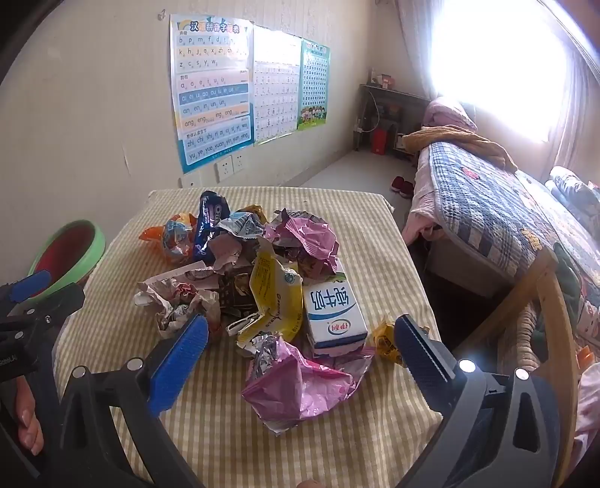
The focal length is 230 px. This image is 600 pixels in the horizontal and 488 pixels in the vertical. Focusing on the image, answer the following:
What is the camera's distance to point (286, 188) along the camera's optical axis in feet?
1.599

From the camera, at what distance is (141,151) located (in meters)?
0.518

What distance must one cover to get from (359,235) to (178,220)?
0.287 meters

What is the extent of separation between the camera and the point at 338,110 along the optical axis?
1596 millimetres

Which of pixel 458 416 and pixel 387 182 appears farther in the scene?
pixel 387 182

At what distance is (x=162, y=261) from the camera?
316mm

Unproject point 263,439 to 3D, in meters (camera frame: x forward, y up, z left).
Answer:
(0.156, -0.167, 0.033)

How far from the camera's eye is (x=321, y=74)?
1.163m

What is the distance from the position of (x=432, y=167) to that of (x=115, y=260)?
888 mm

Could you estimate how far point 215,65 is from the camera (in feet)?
1.891

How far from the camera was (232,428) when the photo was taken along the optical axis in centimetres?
16.0

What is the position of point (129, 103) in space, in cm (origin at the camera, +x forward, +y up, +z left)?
(40.3, 41.7, 47.8)

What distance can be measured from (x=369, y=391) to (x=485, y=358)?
1.397ft

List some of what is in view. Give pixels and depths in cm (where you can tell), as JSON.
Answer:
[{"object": "white milk carton", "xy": [334, 315], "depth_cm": 21.0}, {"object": "table", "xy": [338, 443], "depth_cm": 15.2}, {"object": "torn yellow packet", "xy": [274, 297], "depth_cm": 23.7}, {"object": "crushed pink wrapper", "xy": [300, 387], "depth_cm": 12.4}, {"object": "dark blue wrapper", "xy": [210, 222]}]

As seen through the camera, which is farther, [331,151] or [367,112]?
[367,112]

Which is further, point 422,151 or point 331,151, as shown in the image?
point 331,151

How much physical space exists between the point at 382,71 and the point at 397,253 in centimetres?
259.0

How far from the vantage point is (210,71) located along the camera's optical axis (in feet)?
1.895
